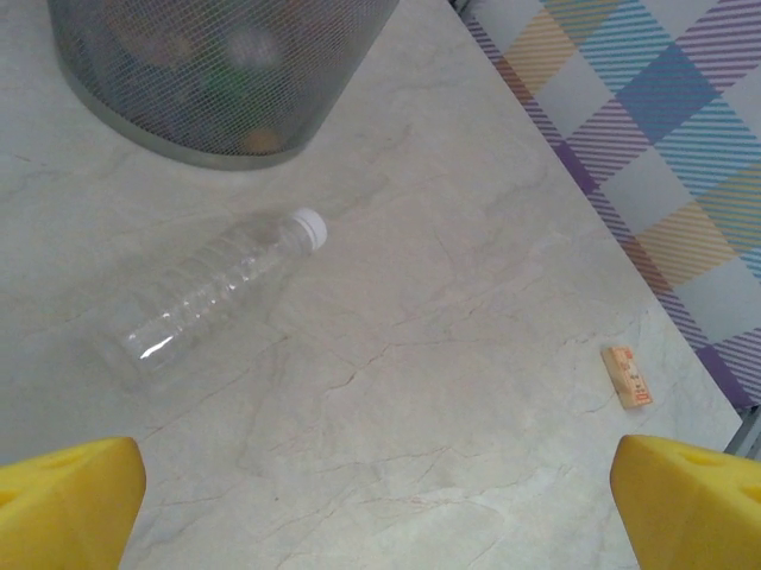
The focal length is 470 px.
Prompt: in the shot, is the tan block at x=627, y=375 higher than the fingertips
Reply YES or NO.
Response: YES

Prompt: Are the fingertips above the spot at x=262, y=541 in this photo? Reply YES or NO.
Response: YES

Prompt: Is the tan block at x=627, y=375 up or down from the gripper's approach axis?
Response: down

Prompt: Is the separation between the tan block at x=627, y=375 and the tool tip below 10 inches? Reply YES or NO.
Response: NO

